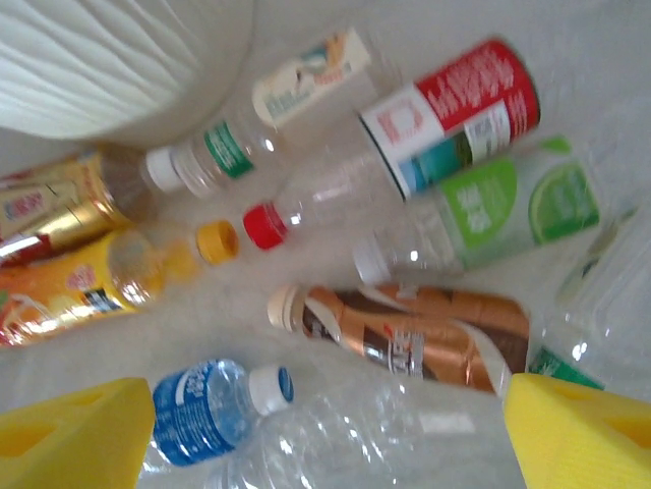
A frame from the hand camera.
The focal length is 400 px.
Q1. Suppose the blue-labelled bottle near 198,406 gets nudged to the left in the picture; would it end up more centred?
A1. no

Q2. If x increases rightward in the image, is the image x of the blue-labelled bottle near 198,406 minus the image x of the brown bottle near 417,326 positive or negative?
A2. negative

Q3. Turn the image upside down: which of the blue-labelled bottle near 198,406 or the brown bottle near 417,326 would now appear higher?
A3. the blue-labelled bottle

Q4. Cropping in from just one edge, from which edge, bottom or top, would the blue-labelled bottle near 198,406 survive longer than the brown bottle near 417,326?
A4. top

